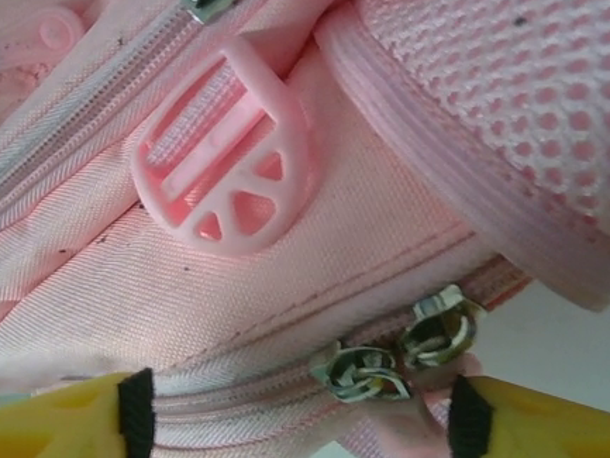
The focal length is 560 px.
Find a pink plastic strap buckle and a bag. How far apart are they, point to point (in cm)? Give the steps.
Pink plastic strap buckle: pixel (176, 188), depth ≈ 11.6 cm
Bag: pixel (258, 181), depth ≈ 10.8 cm
Difference in the image plane ≈ 1.8 cm
Depth difference = 11.6 - 10.8 = 0.8 cm
Straight-line distance = √(difference in the image plane² + depth difference²) = √(1.8² + 0.8²) = 2.0 cm
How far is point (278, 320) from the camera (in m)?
0.11
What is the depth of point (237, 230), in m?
0.11
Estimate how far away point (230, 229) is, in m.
0.11
